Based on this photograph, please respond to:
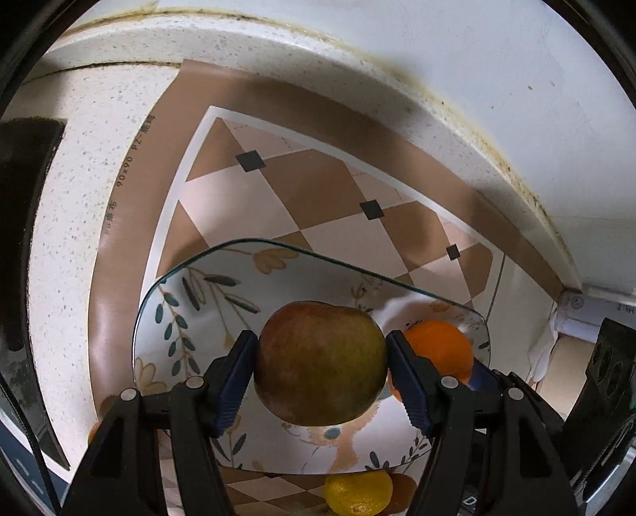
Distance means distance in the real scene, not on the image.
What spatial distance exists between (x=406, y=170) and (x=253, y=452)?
0.763 feet

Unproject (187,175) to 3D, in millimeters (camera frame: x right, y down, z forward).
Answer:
(-79, -56, 121)

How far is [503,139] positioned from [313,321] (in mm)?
170

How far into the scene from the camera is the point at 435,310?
151 mm

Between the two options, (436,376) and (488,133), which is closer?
(436,376)

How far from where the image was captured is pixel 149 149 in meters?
0.111

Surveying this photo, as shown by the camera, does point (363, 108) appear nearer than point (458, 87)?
No

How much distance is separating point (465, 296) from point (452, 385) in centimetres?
14.7

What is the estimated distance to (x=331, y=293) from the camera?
138 mm

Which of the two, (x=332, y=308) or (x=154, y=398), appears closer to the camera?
(x=154, y=398)

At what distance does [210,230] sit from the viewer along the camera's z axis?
0.426 feet

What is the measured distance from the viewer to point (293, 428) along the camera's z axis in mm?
151

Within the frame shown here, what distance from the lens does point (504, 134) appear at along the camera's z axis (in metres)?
0.108

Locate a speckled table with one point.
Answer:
[72, 222]

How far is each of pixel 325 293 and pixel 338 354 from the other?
50mm

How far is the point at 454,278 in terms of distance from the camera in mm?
184

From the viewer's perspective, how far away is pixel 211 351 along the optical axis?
129mm

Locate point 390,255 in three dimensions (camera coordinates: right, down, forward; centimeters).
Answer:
(4.8, -1.0, 16.3)
